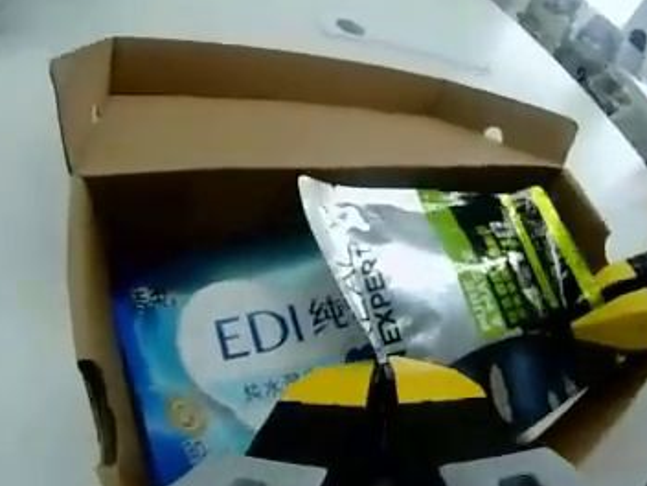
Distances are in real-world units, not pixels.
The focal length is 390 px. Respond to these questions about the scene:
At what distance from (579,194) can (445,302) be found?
169mm

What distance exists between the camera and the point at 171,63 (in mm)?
232

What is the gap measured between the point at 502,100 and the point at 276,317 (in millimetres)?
258

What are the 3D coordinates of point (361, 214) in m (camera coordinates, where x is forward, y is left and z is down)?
(0.145, -0.014, -0.011)

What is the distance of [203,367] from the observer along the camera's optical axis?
0.486 feet

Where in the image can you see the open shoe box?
(333, 148)

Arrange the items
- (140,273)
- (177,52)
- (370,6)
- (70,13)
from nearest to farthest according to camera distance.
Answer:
(140,273) < (177,52) < (70,13) < (370,6)

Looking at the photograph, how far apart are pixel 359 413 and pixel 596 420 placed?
0.473ft

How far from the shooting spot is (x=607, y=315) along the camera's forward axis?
5.80 inches

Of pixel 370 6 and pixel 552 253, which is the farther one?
pixel 370 6

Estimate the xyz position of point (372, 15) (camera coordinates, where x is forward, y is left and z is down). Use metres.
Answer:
(0.492, -0.063, -0.328)

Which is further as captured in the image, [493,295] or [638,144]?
[638,144]

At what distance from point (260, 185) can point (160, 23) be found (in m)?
0.288

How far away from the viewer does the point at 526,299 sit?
15.4 cm

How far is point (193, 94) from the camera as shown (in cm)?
25.1

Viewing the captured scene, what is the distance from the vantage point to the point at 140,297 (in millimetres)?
154

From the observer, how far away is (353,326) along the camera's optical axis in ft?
0.558

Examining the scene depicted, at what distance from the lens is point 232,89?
10.30 inches
